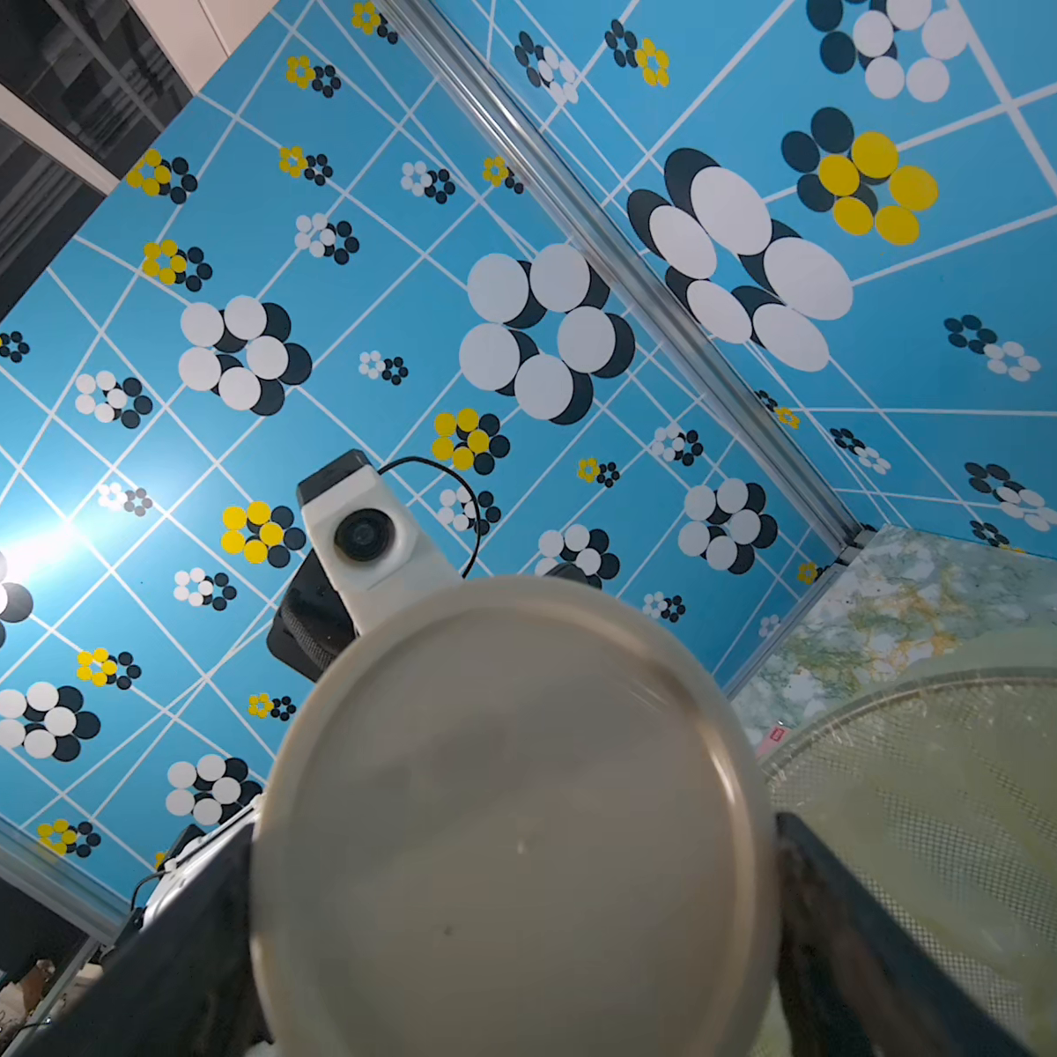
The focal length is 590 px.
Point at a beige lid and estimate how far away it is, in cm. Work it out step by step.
Pixel: (516, 886)
Opposite edges: (261, 816), (770, 816)
Apparent size = 770 - 261 = 509 px
Physical size ~ 7.1 cm
Depth = focal length * physical size / apparent size = 590 * 7.1 / 509 = 8.2 cm
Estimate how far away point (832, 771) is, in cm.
31.1
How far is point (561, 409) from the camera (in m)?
0.79
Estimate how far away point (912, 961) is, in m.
0.07
